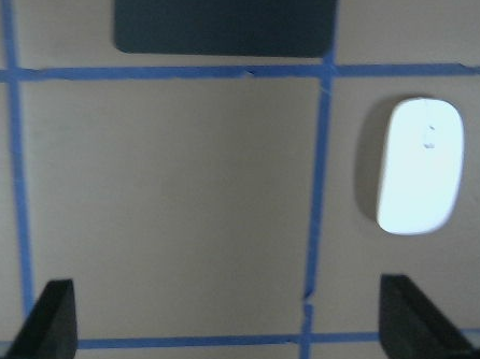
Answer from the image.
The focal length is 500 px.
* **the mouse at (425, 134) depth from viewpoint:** 37.3 cm
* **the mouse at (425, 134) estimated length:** 11.2 cm
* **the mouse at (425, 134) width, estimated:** 5.9 cm
